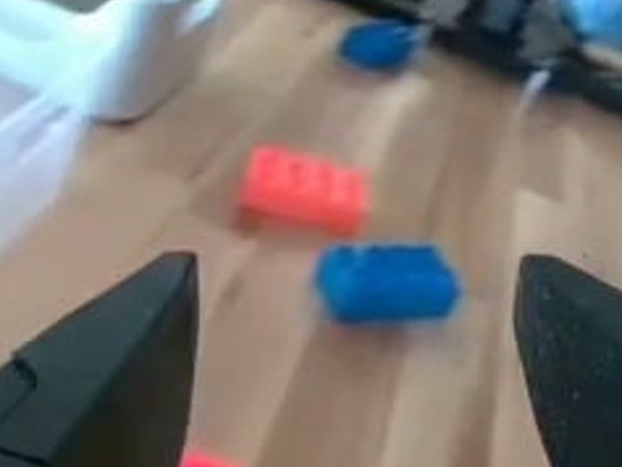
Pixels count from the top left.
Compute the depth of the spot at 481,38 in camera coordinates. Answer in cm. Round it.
It's 72 centimeters away.
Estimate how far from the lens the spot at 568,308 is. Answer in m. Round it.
Roughly 0.09 meters.
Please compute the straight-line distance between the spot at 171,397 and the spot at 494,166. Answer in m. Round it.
About 0.51 meters, straight-line.
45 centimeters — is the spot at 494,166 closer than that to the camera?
no
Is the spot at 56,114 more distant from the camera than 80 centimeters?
no
